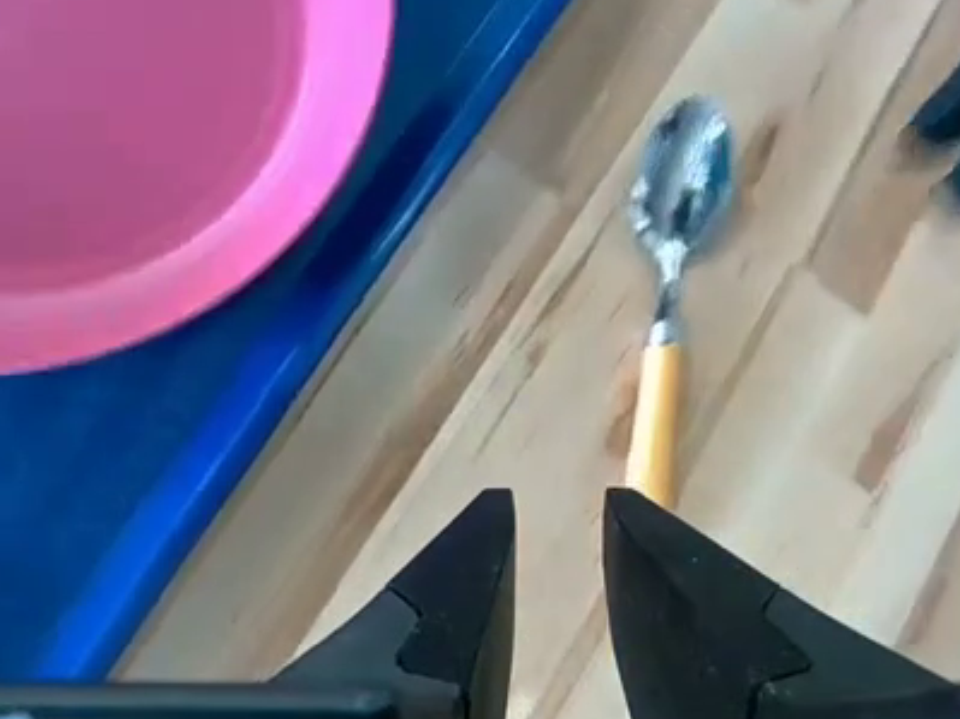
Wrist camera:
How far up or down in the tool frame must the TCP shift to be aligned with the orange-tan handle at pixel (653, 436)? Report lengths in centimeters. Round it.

Shift 7 centimeters down.

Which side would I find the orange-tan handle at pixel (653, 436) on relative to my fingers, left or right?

Right for the orange-tan handle at pixel (653, 436).

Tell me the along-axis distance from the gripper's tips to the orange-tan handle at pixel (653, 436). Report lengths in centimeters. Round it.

19 centimeters forward.

